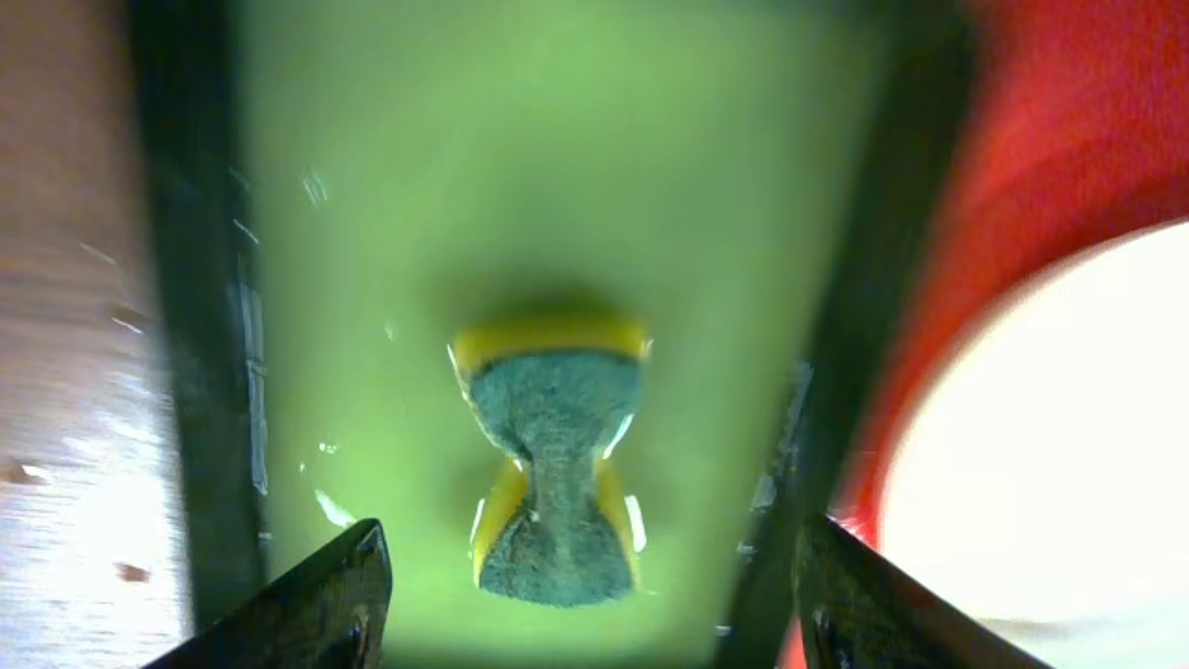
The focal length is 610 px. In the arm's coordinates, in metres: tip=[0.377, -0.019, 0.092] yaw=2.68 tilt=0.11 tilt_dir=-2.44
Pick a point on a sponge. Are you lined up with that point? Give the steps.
Sponge: pixel (550, 370)
Spot straight below the gripper: (582, 377)
Error right in the image ≈ -0.008 m
Error up in the image ≈ 0.002 m
Image right, in the arm's axes = (cos(yaw), sin(yaw)) = (cos(2.68), sin(2.68)) = (-0.895, 0.445)
Image up, in the arm's axes = (-sin(yaw), cos(yaw)) = (-0.445, -0.895)
Move = error right × image right + error up × image up = -0.008 × (-0.895, 0.445) + 0.002 × (-0.445, -0.895) = (0.006, -0.005) m
Target = tip + move = (0.377, -0.019) + (0.006, -0.005) = (0.383, -0.024) m
Distance to move = √(0.006² + (-0.005)²) = 0.008 m
Lined up (within 0.02 m)? 0.008 < 0.02, so yes
